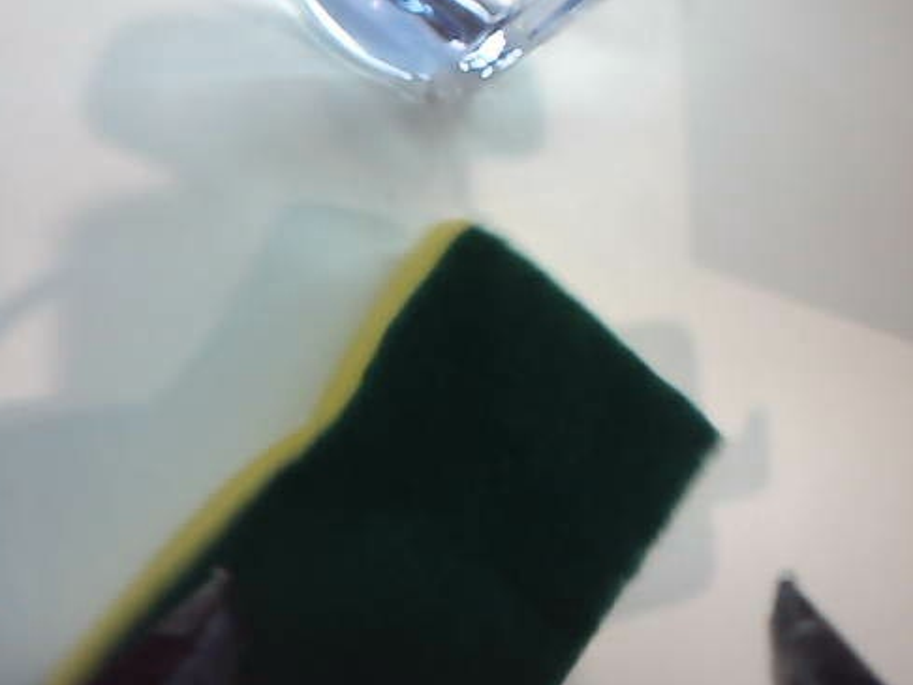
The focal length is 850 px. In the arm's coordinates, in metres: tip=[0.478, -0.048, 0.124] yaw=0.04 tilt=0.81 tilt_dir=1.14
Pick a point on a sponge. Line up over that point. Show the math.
Sponge: pixel (459, 475)
Where the gripper would land: (357, 534)
Offset right in the picture ≈ 0.019 m
Offset up in the picture ≈ 0.011 m
Picture right, in the arm's axes = (cos(yaw), sin(yaw)) = (cos(0.04), sin(0.04)) = (0.999, 0.040)
Picture up, in the arm's axes = (-sin(yaw), cos(yaw)) = (-0.040, 0.999)
Move = offset right × picture right + offset up × picture up = 0.019 × (0.999, 0.040) + 0.011 × (-0.040, 0.999) = (0.019, 0.012) m
Target = tip + move = (0.478, -0.048) + (0.019, 0.012) = (0.497, -0.036) m
Length of the move = √(0.019² + 0.012²) = 0.022 m
Lined up before moving (within 0.02 m)? 0.022 ≥ 0.02, so no
